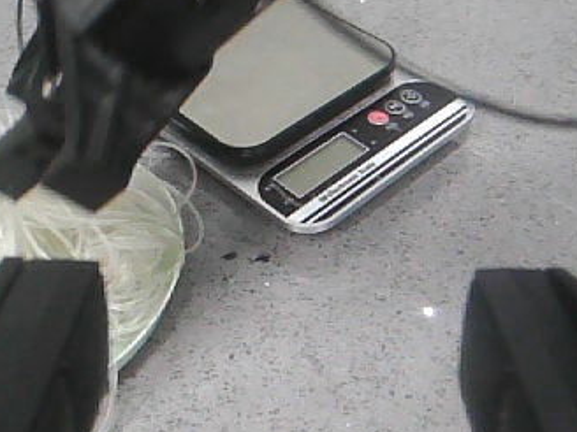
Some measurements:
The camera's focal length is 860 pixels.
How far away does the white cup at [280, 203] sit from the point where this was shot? I can't tell, because I don't see any white cup.
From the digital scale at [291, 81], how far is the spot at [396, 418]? 20.6 cm
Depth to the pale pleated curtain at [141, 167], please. I can't spot any pale pleated curtain.
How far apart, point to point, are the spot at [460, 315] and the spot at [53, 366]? 34.5 cm
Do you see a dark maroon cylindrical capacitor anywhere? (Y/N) N
